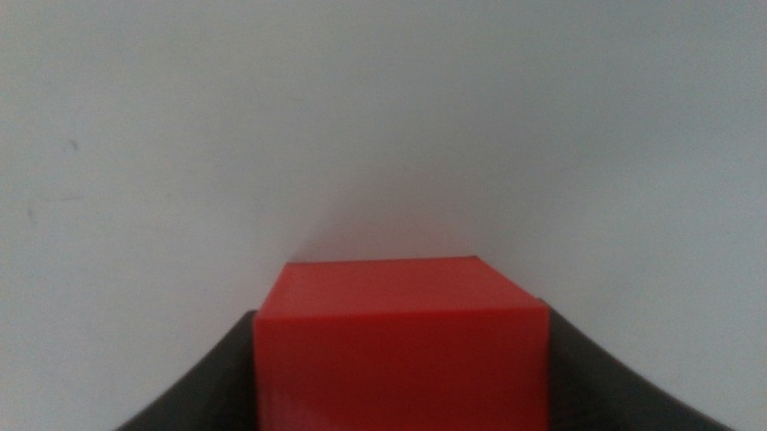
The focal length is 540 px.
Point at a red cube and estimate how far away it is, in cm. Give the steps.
Location: (403, 341)
Edge pixels: (255, 344), (547, 344)
Size in the image = 547 − 255 = 292 px
True size ≈ 5.2 cm
Depth = focal length × true size ÷ size in the image = 540 × 5.2 ÷ 292 = 9.6 cm
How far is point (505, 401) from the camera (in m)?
0.097
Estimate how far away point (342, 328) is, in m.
0.093
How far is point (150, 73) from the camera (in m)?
0.129
